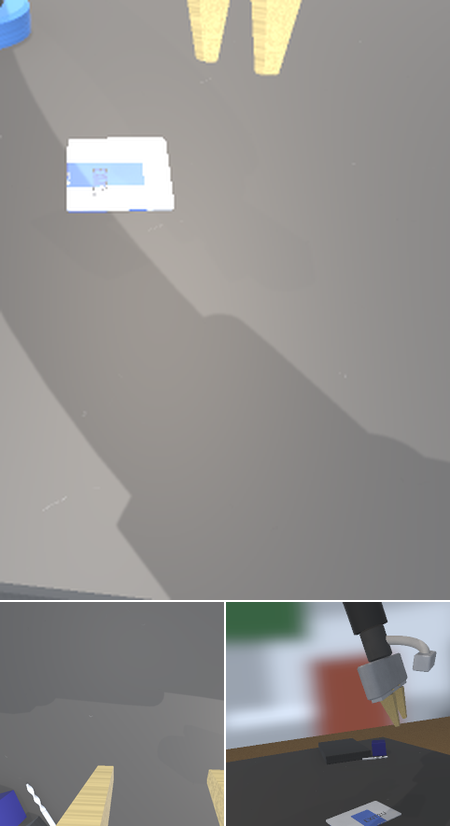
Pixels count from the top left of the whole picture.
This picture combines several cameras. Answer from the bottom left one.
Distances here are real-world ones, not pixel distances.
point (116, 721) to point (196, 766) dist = 0.08 meters.
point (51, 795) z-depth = 0.24 meters.
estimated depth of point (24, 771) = 0.25 meters.
